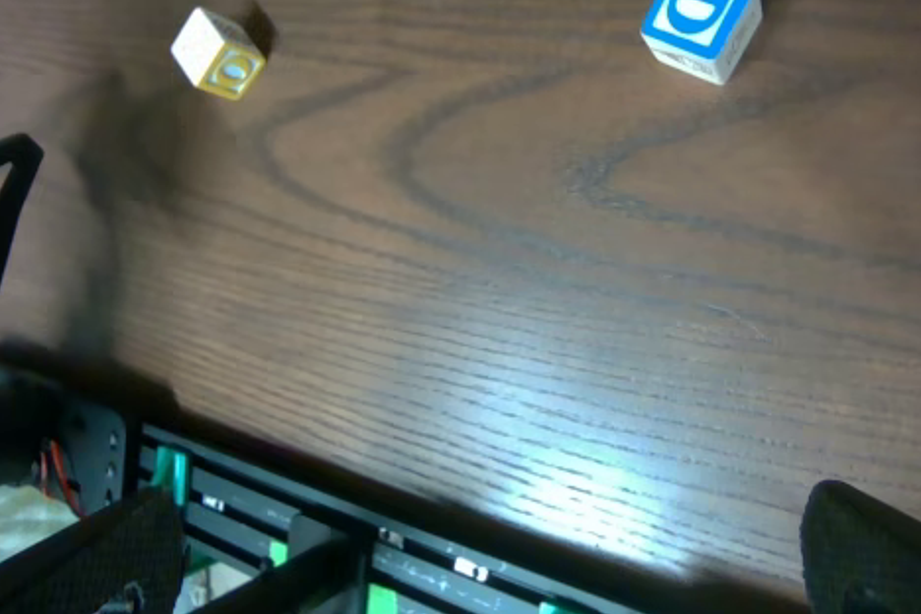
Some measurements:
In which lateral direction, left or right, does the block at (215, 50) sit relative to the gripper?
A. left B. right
A
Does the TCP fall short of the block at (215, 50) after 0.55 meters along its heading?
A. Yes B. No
B
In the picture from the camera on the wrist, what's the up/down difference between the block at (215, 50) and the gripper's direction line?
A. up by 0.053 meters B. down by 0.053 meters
A
